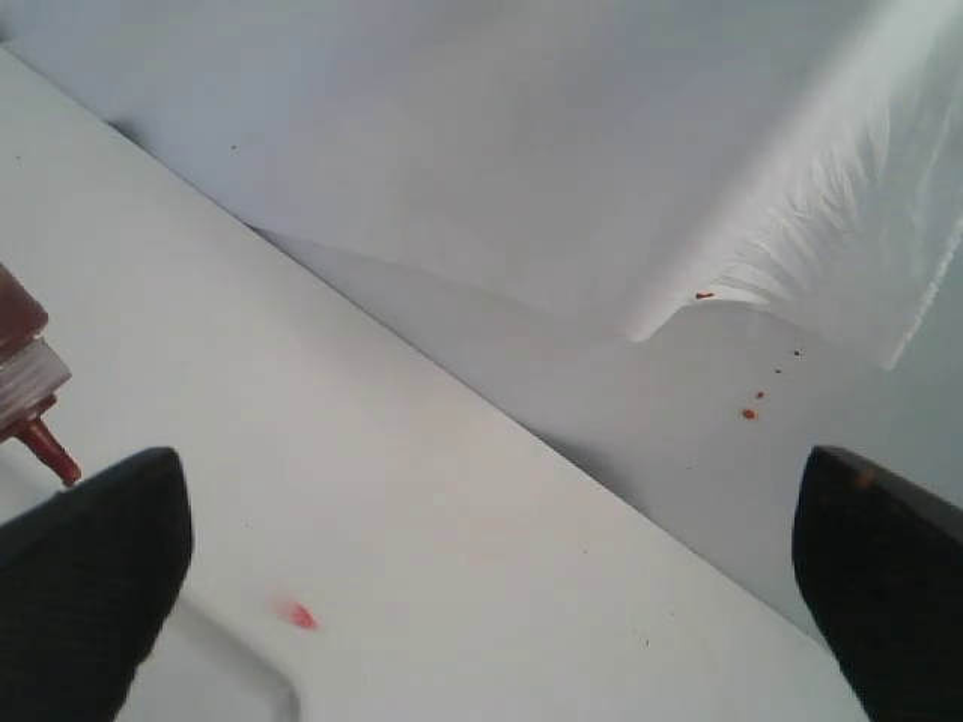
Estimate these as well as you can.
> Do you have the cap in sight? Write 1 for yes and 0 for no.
1
